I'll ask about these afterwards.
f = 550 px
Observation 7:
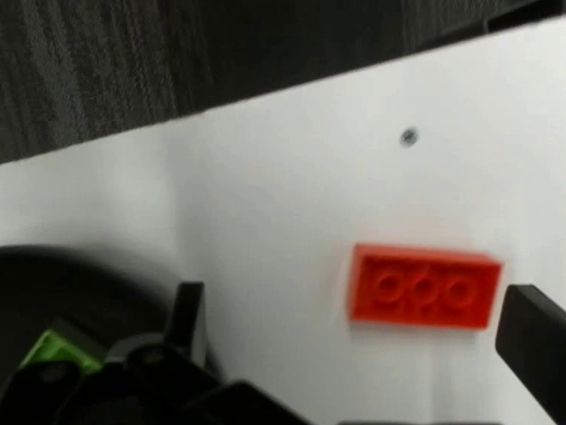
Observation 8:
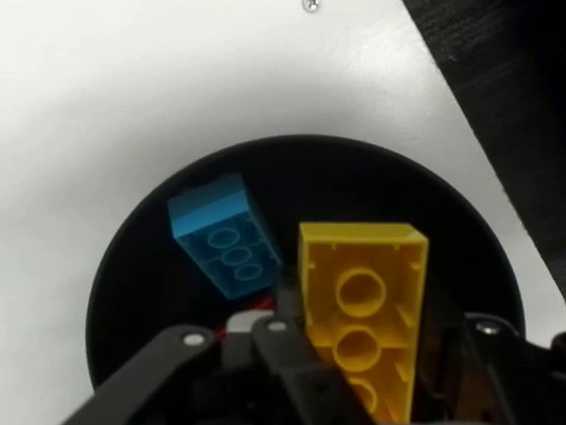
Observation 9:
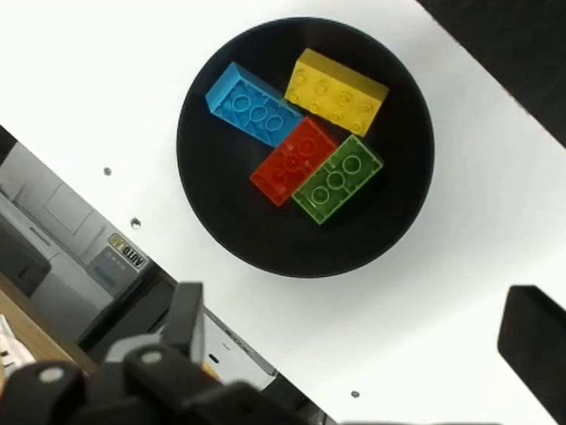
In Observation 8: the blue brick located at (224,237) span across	1.3 in
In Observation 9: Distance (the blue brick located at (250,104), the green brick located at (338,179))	3.2 in
